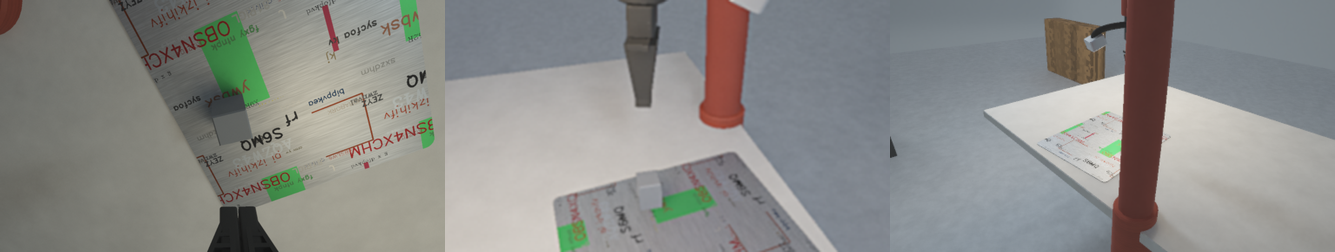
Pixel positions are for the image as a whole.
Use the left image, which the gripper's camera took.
How much more depth does the point at [194, 199] have than the point at [342, 92] in centimetres? Roughly is fine. Just the number. 6
How much more depth does the point at [104, 231] have than the block at [231, 120] in centimetres? Roughly is fine. Just the number. 12
How much more depth does the point at [18, 221] have than the point at [266, 28] in centimetres? Roughly is fine. Just the number. 10
How far is the point at [197, 219] from where the picture was taken in centimetres? Roughly is fine. Just the number. 37
Tell me how far into the scene the point at [204, 227] sits, measured from the camera. Report lengths in centimetres. Roughly is fine. Just the number. 37
